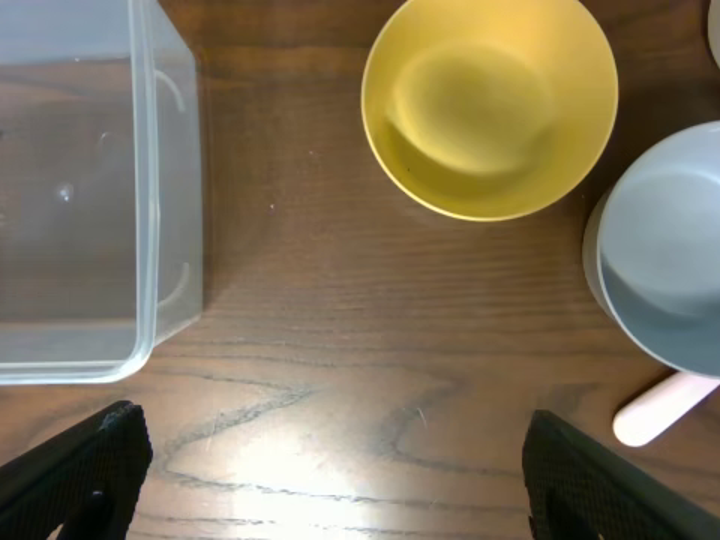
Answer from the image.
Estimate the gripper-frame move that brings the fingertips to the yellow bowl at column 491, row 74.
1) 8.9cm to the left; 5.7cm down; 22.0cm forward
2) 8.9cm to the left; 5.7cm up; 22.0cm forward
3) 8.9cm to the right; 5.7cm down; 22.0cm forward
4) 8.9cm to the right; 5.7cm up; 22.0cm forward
4) 8.9cm to the right; 5.7cm up; 22.0cm forward
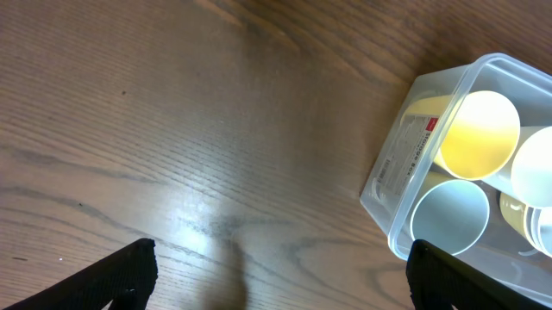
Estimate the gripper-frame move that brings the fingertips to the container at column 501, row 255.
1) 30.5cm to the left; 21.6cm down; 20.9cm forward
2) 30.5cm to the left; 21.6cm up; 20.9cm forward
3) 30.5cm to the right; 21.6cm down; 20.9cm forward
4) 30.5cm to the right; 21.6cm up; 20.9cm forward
3) 30.5cm to the right; 21.6cm down; 20.9cm forward
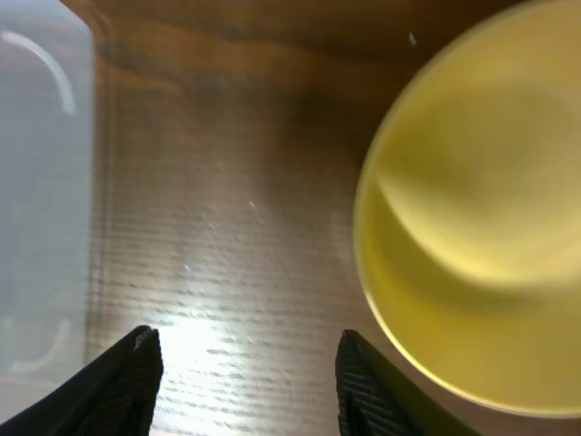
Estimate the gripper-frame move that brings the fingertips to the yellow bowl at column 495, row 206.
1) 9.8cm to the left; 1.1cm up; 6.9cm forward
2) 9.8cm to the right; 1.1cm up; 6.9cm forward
2) 9.8cm to the right; 1.1cm up; 6.9cm forward
